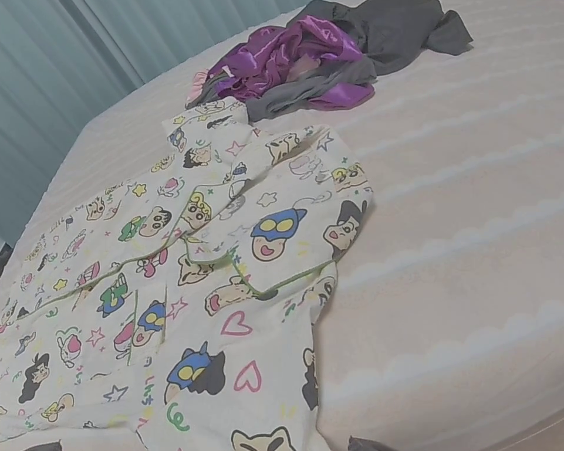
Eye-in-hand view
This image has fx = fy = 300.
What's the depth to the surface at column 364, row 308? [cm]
22 centimeters
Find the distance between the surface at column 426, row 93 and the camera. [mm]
406 millimeters
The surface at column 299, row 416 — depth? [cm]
16 centimeters
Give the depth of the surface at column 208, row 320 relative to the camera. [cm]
23 centimeters
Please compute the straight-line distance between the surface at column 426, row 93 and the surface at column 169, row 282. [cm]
41 centimeters
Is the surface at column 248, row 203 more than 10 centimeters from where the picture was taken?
yes
